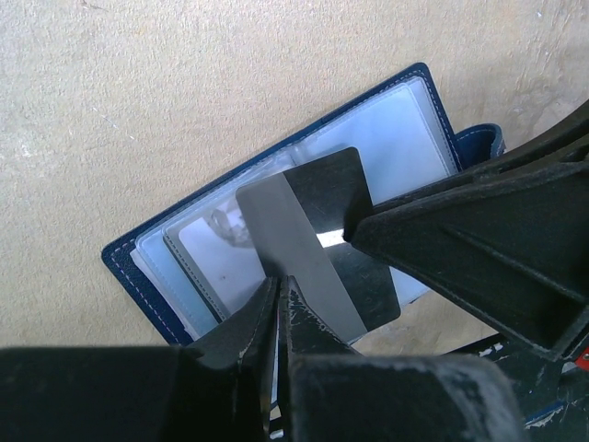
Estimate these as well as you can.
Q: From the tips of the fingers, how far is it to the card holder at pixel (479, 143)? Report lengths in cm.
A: 12.4
